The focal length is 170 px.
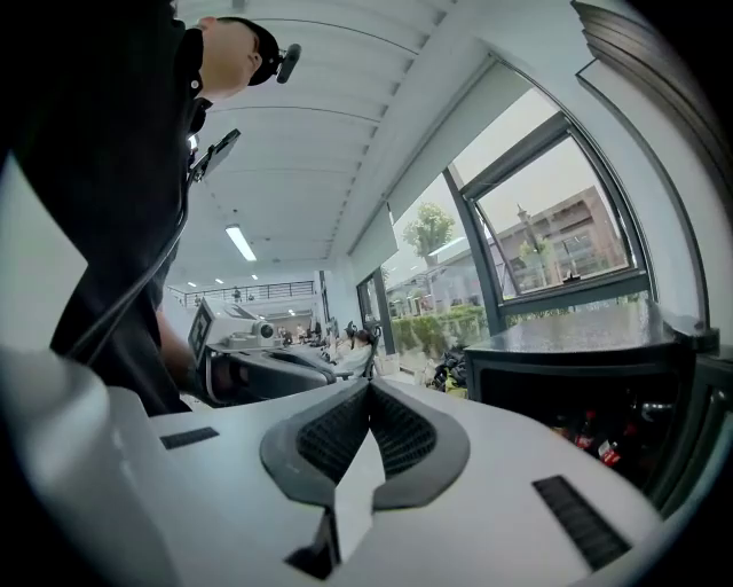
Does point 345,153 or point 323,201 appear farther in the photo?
point 323,201

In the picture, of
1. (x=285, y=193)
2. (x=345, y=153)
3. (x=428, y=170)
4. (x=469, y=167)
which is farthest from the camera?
(x=285, y=193)

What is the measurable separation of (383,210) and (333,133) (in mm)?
1023

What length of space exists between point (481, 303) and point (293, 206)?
251.4 centimetres

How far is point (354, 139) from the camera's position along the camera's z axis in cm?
137.6

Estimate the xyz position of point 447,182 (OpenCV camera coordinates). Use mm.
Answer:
(567, -836, 1132)

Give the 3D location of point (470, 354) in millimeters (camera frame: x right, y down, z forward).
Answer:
(184, 118, 292)

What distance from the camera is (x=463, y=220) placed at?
1081 millimetres

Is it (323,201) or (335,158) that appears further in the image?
(323,201)

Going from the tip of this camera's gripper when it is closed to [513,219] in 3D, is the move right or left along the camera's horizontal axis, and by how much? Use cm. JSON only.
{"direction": "right", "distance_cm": 88.1}

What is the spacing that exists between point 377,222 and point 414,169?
35.14 inches

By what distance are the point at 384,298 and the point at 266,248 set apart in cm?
246.3

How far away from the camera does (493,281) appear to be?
979 millimetres

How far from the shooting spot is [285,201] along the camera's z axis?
201.1cm

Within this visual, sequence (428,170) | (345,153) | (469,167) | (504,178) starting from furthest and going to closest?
(345,153) → (428,170) → (469,167) → (504,178)

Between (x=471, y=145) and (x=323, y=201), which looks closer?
(x=471, y=145)

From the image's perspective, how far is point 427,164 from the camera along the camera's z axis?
4.028ft

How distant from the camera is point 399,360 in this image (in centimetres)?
220.7

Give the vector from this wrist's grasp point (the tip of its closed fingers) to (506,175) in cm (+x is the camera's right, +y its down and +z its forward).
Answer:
(82.7, -76.7, 67.4)

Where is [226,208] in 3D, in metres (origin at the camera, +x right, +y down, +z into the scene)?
(-1.935, -1.112, 1.740)

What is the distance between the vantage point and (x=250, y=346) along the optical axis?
0.501ft

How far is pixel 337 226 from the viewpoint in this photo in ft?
9.46

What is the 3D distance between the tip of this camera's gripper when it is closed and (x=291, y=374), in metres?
0.06

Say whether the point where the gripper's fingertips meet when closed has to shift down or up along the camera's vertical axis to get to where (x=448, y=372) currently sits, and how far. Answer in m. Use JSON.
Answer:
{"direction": "down", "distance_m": 0.543}

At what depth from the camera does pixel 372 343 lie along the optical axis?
2.02m

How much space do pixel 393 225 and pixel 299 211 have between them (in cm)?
144.6

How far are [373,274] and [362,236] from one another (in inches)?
26.58
